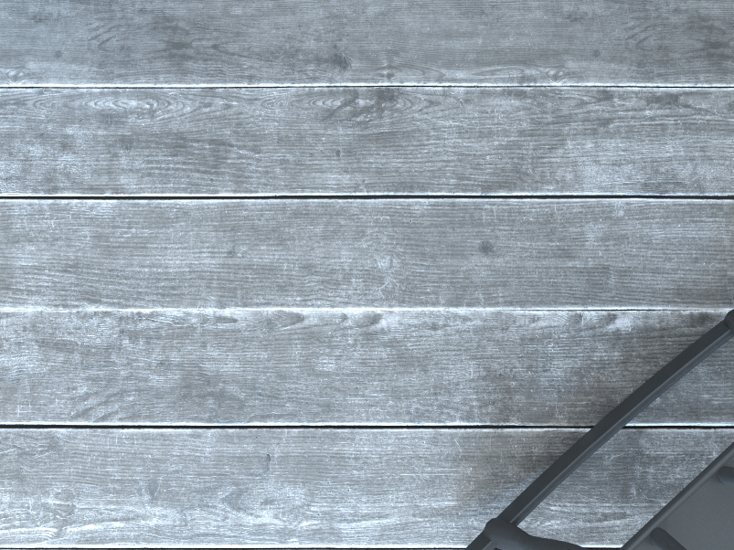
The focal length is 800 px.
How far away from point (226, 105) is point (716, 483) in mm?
834

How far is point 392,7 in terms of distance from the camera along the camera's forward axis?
1234mm

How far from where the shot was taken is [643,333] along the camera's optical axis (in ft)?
4.05

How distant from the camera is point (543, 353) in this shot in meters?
1.23

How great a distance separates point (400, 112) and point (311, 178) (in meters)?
0.17

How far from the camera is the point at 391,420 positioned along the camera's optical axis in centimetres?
123

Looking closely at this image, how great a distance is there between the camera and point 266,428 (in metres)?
1.23

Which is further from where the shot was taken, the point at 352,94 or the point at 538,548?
the point at 352,94

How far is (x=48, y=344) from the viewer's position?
4.02 feet

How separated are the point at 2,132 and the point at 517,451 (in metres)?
0.92

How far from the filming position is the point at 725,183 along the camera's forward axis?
1.24 m

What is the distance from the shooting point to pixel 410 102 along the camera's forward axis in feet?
4.04

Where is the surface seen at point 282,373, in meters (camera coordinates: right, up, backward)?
(-0.13, -0.15, -1.23)

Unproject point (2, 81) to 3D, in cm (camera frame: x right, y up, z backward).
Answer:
(-57, 30, -123)

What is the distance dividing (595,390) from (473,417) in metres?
0.19

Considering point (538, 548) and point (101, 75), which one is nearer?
point (538, 548)

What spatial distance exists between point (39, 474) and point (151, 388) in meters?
0.20

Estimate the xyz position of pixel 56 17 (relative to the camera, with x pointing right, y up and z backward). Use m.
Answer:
(-0.49, 0.40, -1.23)

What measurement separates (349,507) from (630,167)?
664mm

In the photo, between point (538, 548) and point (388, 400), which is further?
point (388, 400)

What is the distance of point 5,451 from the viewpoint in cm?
122
